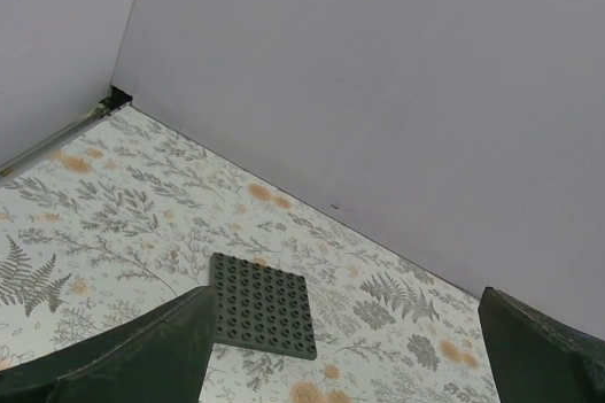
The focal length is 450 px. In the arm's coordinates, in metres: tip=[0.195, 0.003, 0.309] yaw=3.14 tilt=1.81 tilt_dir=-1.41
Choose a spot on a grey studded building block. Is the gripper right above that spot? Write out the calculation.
Grey studded building block: pixel (264, 315)
Going straight down, the gripper lands: below the image
Error right in the image ≈ 0.056 m
Error up in the image ≈ 0.272 m
Image right, in the arm's axes = (cos(yaw), sin(yaw)) = (cos(3.14), sin(3.14)) = (-1.000, 0.002)
Image up, in the arm's axes = (-sin(yaw), cos(yaw)) = (-0.002, -1.000)
Move = error right · image right + error up · image up = 0.056 · (-1.000, 0.002) + 0.272 · (-0.002, -1.000) = (-0.057, -0.272) m
Target = tip + move = (0.195, 0.003) + (-0.057, -0.272) = (0.138, -0.269) m
Distance to move = √((-0.057)² + (-0.272)²) = 0.278 m
Lined up (within 0.02 m)? 0.278 ≥ 0.02, so no
